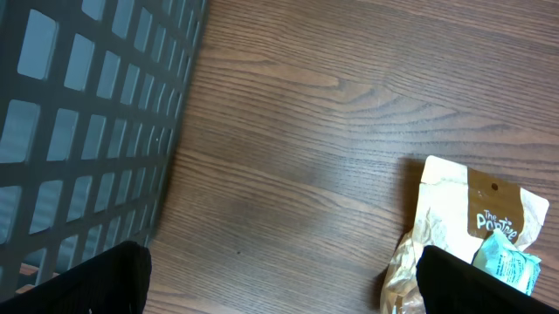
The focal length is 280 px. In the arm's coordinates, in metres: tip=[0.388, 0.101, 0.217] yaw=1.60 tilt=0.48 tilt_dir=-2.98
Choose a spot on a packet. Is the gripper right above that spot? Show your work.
Packet: pixel (511, 265)
Where the gripper would land: (293, 191)
Error right in the image ~ 0.186 m
Error up in the image ~ -0.053 m
Image right, in the arm's axes = (cos(yaw), sin(yaw)) = (cos(1.60), sin(1.60)) = (-0.029, 1.000)
Image up, in the arm's axes = (-sin(yaw), cos(yaw)) = (-1.000, -0.029)
Move = error right * image right + error up * image up = 0.186 * (-0.029, 1.000) + (-0.053) * (-1.000, -0.029) = (0.048, 0.188) m
New position = tip + move = (0.388, 0.101) + (0.048, 0.188) = (0.436, 0.289) m
Length of the move = sqrt(0.048**2 + 0.188**2) = 0.194 m
Lined up (within 0.02 m)? 0.194 >= 0.02, so no
